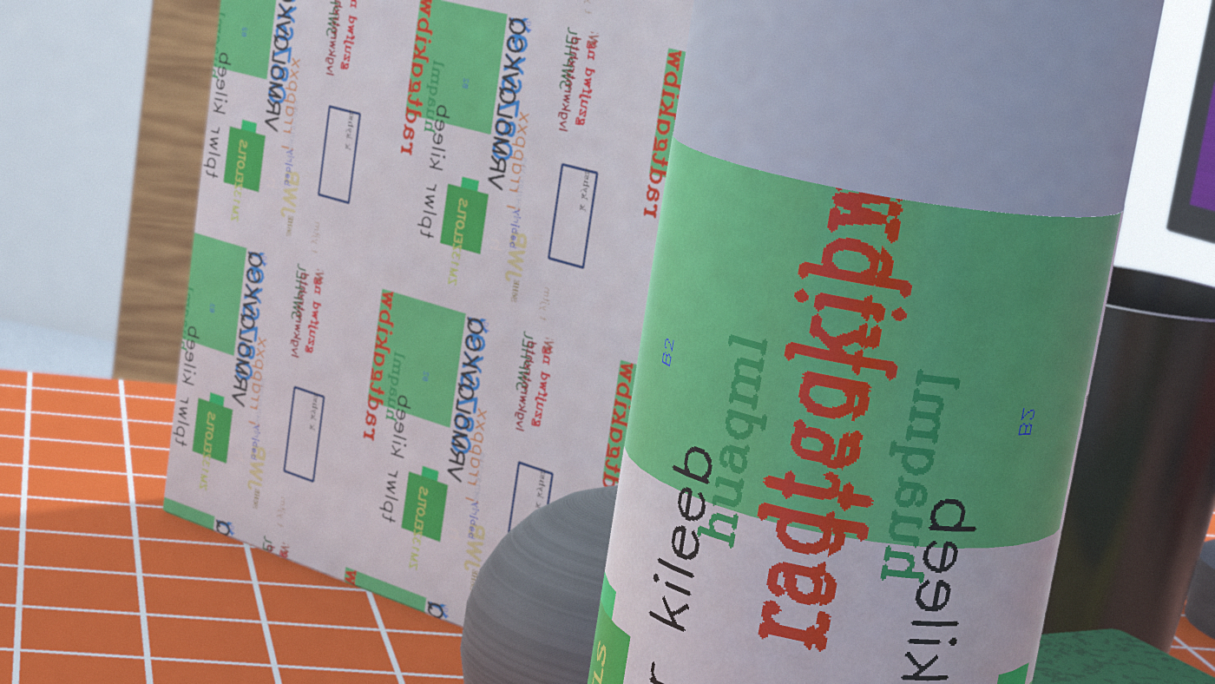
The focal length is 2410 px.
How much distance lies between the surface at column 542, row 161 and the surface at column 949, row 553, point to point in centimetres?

21.7

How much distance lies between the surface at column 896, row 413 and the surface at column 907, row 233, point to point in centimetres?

2.8

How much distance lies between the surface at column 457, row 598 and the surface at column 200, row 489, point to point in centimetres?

9.0

